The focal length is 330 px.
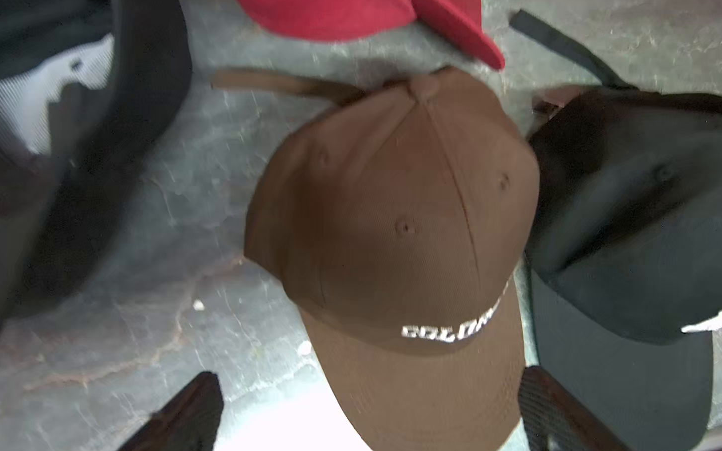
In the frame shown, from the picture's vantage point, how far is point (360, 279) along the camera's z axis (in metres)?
0.168

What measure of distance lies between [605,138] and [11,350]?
1.324 feet

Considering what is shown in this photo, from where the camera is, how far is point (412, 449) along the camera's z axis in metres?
0.247

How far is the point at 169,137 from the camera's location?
0.826ft

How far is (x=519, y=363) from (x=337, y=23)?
26.5 cm

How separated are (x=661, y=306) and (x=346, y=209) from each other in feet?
0.697

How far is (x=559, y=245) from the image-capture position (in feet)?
0.782

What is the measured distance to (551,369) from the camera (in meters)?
0.263

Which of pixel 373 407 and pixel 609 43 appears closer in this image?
pixel 373 407

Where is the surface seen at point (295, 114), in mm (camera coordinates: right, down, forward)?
(-52, -85, 266)

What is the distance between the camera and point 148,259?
242mm

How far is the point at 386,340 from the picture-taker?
0.650 ft

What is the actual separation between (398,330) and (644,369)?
9.05 inches

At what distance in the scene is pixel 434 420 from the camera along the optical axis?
0.247 m

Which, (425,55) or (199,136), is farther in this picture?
(425,55)

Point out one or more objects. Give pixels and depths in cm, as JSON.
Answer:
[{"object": "brown cap", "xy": [402, 218], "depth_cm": 15.5}]

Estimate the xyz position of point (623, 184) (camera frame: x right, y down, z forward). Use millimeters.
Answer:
(166, -24, 205)

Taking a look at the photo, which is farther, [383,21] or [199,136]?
[199,136]
